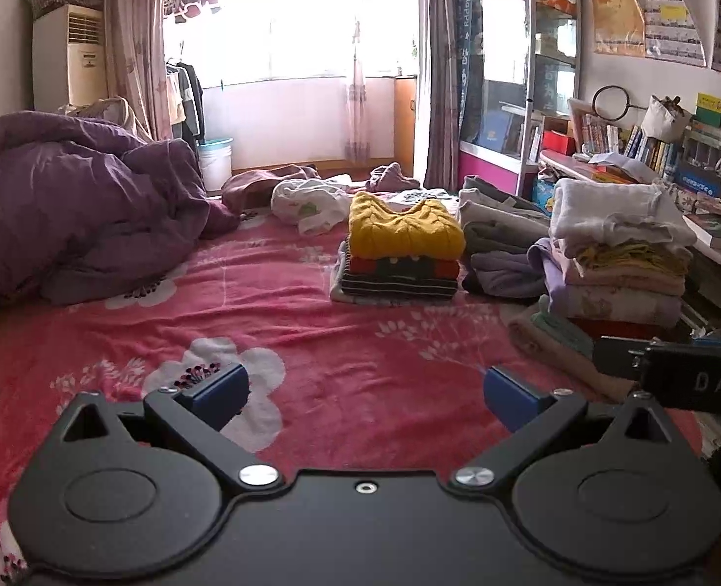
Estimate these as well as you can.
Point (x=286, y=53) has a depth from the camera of two hundred ninety-eight centimetres.
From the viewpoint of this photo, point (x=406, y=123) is three hundred thirty-two centimetres away.
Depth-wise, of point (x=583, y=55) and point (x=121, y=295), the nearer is point (x=121, y=295).
